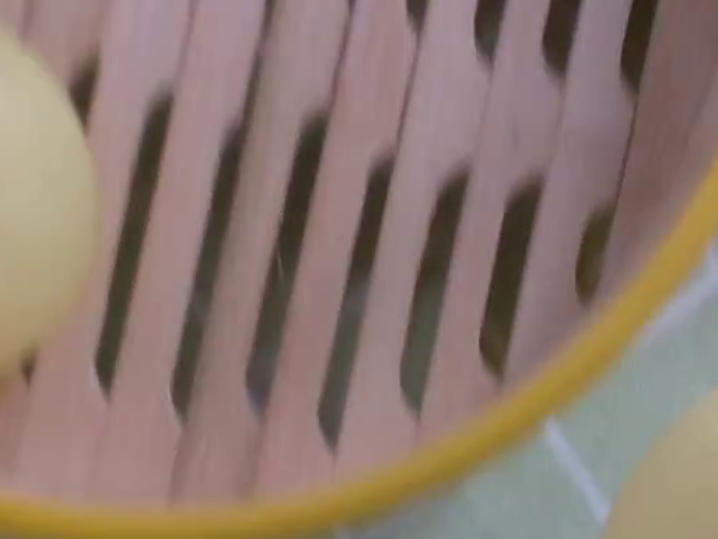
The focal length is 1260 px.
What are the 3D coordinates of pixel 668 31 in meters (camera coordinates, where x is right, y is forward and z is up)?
(0.059, 0.242, 0.045)

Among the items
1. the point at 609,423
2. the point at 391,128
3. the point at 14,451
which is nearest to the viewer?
the point at 14,451

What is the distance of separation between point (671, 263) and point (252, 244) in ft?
0.253

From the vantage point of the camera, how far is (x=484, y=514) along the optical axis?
0.848 feet

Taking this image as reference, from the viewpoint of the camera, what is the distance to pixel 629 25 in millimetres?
249

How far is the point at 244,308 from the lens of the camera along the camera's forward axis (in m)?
0.234

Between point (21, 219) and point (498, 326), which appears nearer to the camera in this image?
point (21, 219)

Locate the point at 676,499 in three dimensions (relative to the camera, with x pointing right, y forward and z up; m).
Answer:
(0.031, 0.122, -0.022)

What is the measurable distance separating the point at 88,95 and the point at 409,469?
9.3 cm

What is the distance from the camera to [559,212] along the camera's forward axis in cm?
24.2

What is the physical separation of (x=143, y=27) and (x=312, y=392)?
2.87 inches

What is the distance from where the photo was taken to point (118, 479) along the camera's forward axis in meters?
0.224

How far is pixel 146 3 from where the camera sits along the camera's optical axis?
233 millimetres

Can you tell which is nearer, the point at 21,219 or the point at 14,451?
the point at 21,219

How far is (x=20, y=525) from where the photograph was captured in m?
0.189

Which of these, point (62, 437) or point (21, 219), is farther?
point (62, 437)

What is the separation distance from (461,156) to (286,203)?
0.035 metres

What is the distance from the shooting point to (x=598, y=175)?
24.2 cm

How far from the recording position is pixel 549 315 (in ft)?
0.782

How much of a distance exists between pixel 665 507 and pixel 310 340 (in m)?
0.119

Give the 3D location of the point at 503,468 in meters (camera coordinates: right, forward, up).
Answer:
(0.030, 0.260, -0.041)

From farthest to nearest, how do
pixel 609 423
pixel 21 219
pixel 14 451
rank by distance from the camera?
pixel 609 423, pixel 14 451, pixel 21 219

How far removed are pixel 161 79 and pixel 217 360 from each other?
0.052 meters
